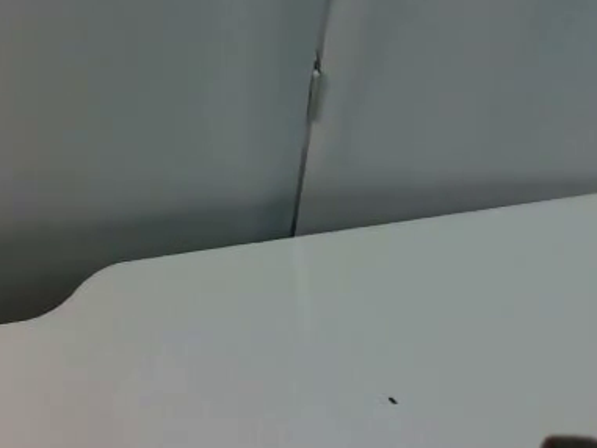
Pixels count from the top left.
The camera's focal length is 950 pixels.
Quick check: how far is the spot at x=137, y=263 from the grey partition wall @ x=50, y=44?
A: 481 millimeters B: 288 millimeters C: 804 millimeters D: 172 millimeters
D
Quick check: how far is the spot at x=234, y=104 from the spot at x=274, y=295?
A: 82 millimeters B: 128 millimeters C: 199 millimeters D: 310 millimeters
B
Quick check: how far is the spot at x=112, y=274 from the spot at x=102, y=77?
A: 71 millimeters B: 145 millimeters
B
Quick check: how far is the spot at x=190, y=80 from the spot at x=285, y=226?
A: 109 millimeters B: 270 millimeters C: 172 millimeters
C
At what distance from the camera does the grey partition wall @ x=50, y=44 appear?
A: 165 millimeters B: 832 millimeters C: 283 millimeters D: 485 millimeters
D
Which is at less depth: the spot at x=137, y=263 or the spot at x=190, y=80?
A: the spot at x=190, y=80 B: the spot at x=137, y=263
A
